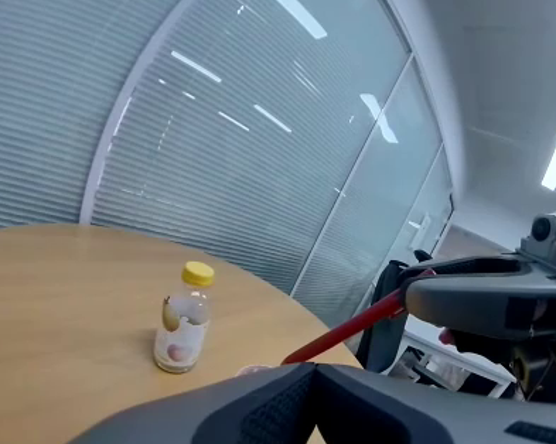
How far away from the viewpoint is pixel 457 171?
91.59 inches

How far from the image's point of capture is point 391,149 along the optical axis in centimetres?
139.9

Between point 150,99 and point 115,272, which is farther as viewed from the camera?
point 150,99

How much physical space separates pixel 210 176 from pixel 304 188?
1.589 ft

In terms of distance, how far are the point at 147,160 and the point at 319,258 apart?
3.497 ft

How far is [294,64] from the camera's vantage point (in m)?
0.851

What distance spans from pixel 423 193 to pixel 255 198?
1911 mm

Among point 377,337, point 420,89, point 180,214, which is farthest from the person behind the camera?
point 420,89

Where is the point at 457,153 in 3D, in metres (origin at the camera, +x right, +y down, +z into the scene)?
(2.215, -0.983, 2.153)

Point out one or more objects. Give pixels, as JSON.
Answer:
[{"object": "pen", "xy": [345, 330]}]

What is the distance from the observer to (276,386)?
7.2cm

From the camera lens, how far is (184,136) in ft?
2.453

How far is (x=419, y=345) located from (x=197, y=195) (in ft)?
4.138

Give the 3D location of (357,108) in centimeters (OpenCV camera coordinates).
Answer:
(41.9, -65.7, 111.3)

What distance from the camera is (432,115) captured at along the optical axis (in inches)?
61.80

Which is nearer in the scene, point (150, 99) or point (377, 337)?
point (377, 337)

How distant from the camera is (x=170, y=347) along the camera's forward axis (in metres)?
0.261

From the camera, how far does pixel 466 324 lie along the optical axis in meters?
0.075
